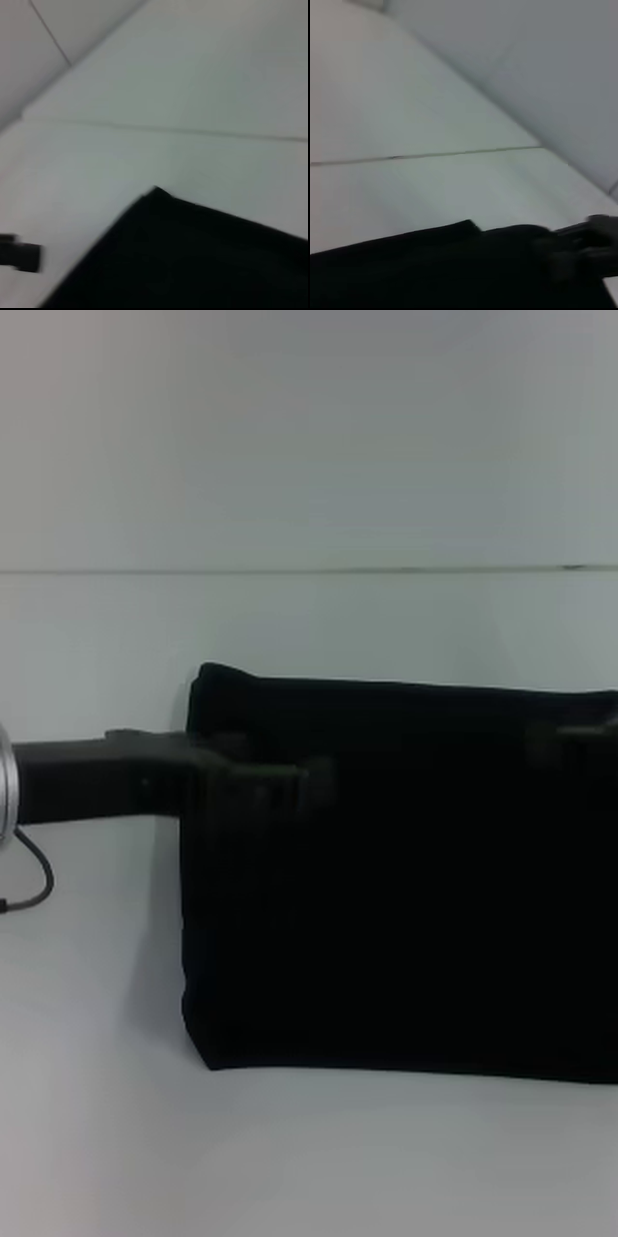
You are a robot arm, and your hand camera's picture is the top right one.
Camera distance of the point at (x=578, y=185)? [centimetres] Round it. 75 cm
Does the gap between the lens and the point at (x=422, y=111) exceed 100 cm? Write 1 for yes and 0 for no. 0
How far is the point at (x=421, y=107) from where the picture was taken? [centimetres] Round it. 64 cm
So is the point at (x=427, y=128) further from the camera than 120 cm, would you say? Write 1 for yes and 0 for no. 0
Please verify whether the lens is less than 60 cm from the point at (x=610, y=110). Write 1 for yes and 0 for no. 0
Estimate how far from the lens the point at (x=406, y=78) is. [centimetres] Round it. 71 cm
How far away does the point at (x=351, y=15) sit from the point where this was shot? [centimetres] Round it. 86 cm
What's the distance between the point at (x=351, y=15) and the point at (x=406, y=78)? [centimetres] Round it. 27 cm
